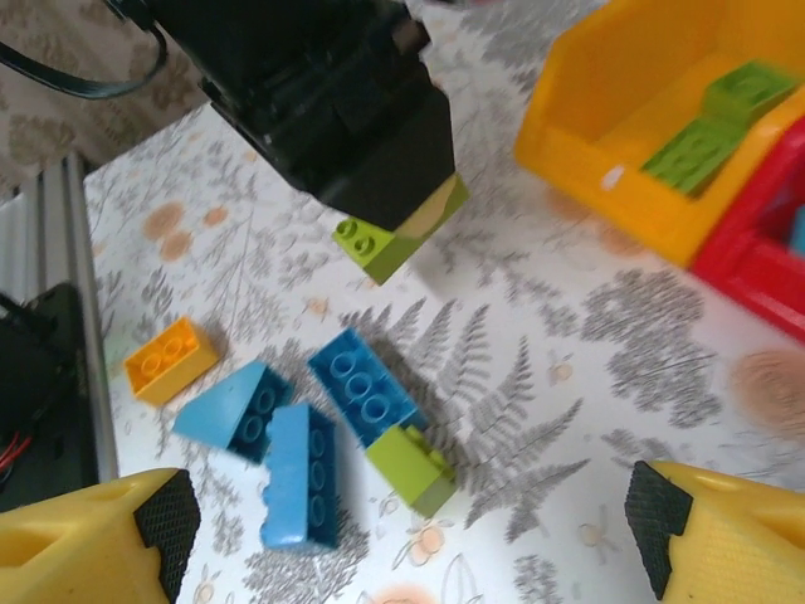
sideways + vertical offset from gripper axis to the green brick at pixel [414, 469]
Right: 0.003 m; down: 0.079 m

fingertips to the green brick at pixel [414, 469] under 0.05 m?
Nope

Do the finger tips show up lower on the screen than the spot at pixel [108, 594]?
Nope

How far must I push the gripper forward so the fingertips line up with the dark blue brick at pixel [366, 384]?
0.141 m

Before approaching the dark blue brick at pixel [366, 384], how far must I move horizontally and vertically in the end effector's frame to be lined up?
Left: 0.020 m; down: 0.073 m

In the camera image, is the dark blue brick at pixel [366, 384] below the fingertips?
Nope

